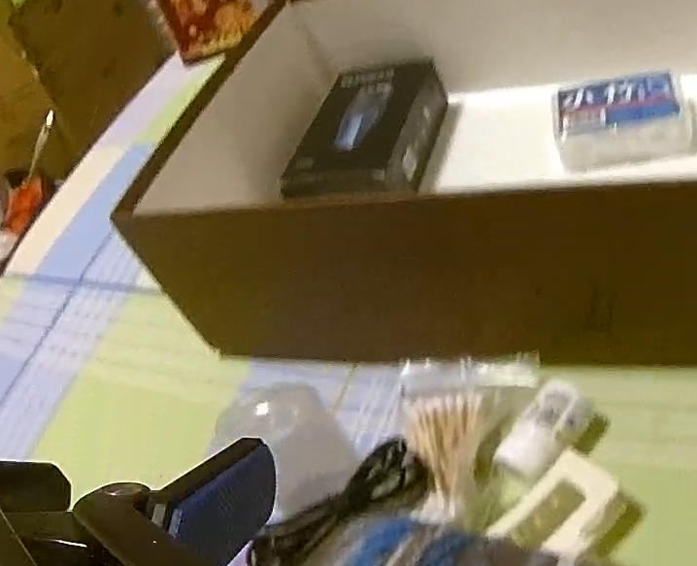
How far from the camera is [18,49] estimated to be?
1211mm

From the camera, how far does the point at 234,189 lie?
1.566 feet

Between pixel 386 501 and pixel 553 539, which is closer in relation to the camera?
pixel 553 539

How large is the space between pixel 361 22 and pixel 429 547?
1.277ft

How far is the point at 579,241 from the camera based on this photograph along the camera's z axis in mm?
278

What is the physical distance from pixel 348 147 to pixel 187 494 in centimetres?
38.9

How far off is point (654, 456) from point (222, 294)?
238 mm

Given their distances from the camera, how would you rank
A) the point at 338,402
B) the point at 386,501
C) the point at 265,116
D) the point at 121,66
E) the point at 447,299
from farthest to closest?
1. the point at 121,66
2. the point at 265,116
3. the point at 338,402
4. the point at 447,299
5. the point at 386,501

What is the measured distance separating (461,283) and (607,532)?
0.128 m

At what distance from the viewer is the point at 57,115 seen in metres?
1.301

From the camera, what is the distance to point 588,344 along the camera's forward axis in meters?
0.328

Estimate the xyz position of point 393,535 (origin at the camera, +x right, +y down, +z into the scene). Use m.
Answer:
(0.015, 0.101, 0.279)

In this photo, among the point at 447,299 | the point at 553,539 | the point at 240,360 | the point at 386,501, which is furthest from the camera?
the point at 240,360

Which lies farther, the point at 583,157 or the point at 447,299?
the point at 583,157

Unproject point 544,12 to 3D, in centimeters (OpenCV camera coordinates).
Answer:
(12.8, -18.6, 45.9)

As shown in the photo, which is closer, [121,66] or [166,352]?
[166,352]

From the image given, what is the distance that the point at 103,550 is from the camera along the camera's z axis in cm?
8.1

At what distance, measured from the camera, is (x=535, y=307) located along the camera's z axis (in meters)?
0.319

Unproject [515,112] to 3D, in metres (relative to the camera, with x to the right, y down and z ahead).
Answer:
(0.117, -0.123, 0.501)

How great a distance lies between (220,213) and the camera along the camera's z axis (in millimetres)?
340

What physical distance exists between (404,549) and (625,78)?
32.9cm

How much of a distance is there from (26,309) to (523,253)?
47.0 centimetres

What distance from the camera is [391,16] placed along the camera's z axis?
0.505m
